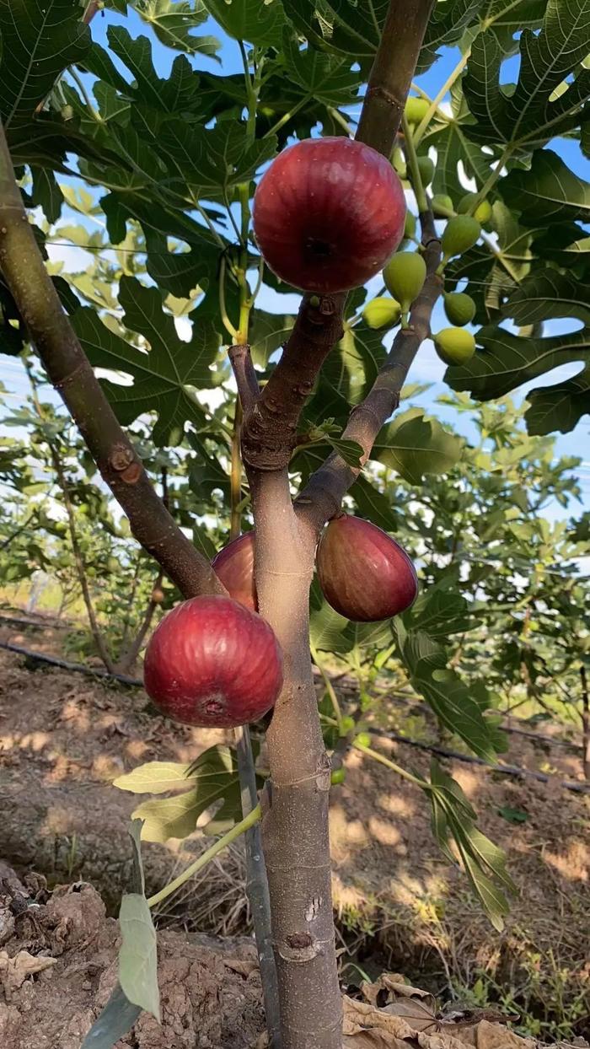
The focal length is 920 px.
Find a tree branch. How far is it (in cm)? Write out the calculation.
Location: (378, 399)
Edges: (314, 531), (431, 213)
Size in the image = √((431 - 314)² + (531 - 213)²) = 339 px
Physical size ≈ 16.3 cm
Distance = focal length × physical size / size in the image = 920 × 16.3 / 339 = 44.2 cm
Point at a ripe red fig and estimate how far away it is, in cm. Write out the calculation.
Location: (328, 214)
Edges: (292, 283), (365, 146)
Size in the image = √((365 - 292)² + (283 - 146)²) = 155 px
Physical size ≈ 5.0 cm
Distance = focal length × physical size / size in the image = 920 × 5.0 / 155 = 29.7 cm
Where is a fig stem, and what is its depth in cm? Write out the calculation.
Location: (206, 856)
Edges: (149, 906), (260, 809)
Size in the image = √((260 - 149)² + (906 - 809)²) = 147 px
Physical size ≈ 6.0 cm
Distance = focal length × physical size / size in the image = 920 × 6.0 / 147 = 37.6 cm
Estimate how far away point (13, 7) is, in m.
0.44
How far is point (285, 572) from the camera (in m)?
0.39
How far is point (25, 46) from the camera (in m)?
0.45
